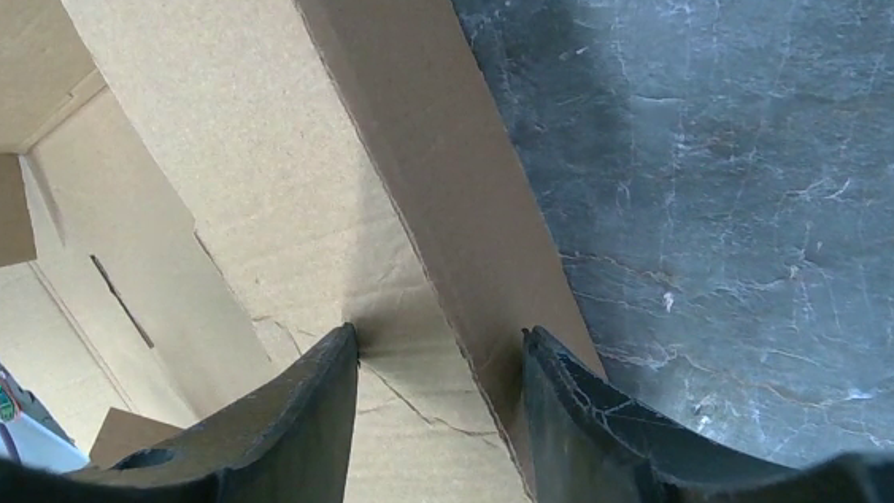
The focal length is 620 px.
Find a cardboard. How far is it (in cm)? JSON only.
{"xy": [218, 10], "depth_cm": 12.3}
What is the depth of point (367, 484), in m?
0.165
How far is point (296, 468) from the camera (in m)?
0.088
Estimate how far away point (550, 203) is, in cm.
18.1
